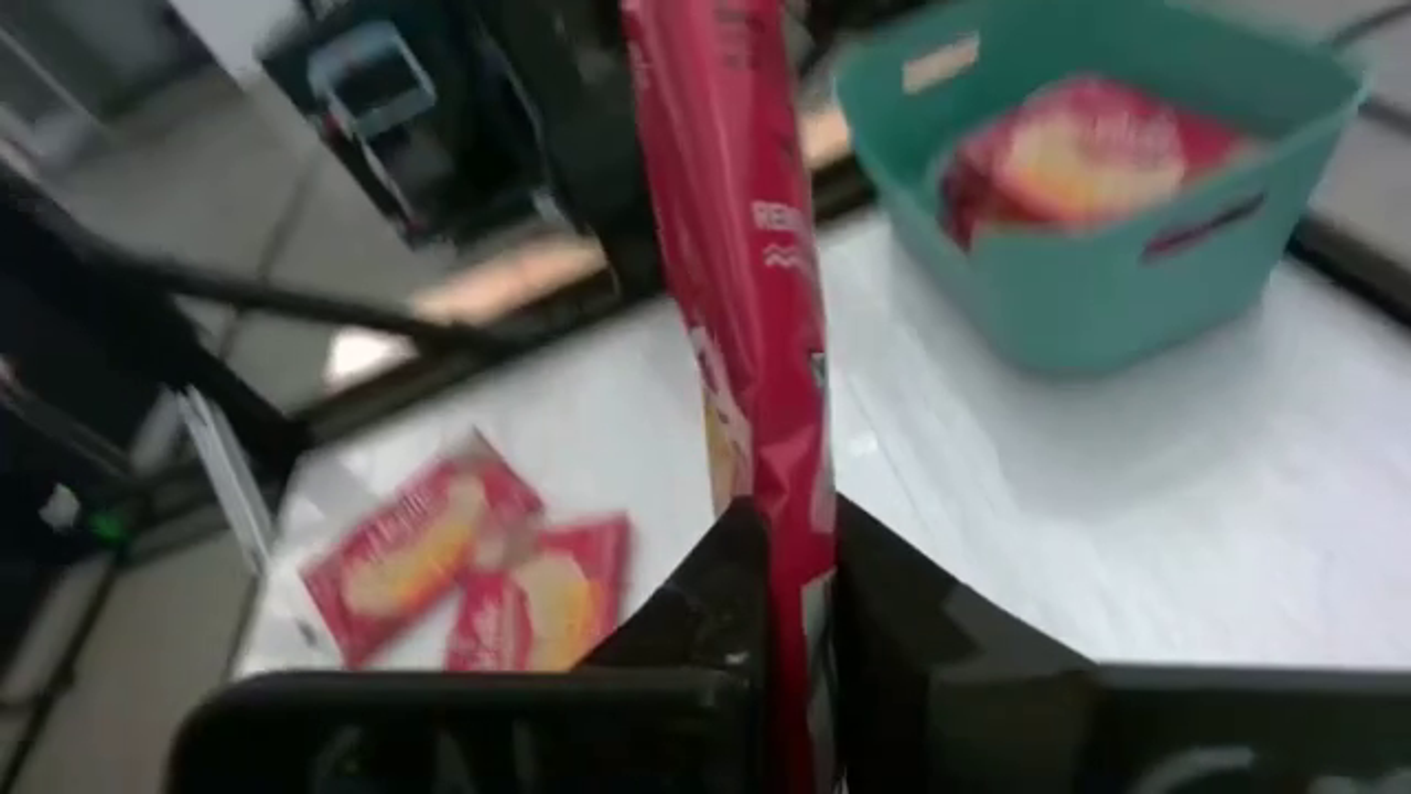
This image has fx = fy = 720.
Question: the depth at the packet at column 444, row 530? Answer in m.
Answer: 0.485 m

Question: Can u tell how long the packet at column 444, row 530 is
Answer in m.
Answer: 0.155 m

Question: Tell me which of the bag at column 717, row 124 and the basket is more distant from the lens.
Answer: the basket

